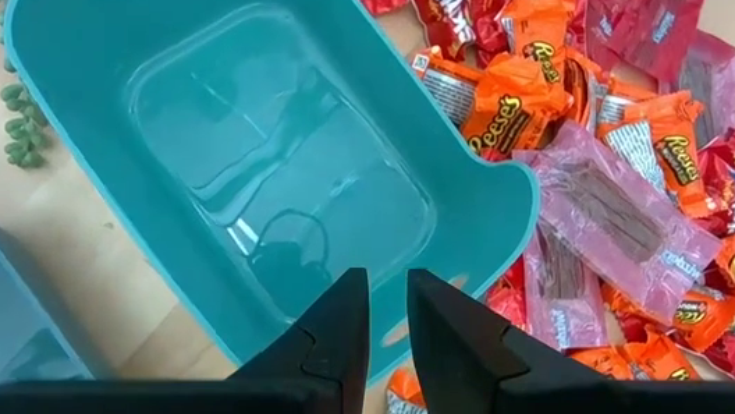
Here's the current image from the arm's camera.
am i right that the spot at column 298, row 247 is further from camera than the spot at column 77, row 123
yes
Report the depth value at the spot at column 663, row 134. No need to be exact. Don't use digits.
twenty-eight centimetres
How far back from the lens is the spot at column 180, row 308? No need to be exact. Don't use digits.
twenty-three centimetres
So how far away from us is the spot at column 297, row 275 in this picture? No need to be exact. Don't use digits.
twenty-four centimetres
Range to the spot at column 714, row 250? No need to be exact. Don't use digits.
twenty-six centimetres
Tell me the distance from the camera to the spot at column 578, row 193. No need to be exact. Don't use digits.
twenty-six centimetres
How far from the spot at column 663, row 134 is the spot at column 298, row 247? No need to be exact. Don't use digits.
twenty-three centimetres
